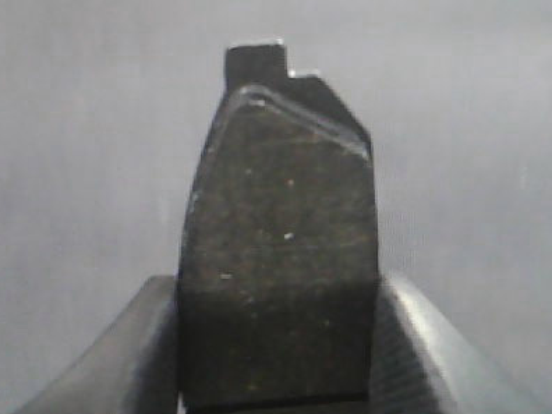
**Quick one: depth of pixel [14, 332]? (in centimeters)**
40.8 centimeters

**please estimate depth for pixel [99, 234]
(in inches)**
18.4 inches

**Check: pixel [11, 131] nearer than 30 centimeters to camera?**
no

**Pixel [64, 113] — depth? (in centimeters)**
56.5 centimeters

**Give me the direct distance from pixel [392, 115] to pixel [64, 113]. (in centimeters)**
27.4 centimeters

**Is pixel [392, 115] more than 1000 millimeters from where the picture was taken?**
no

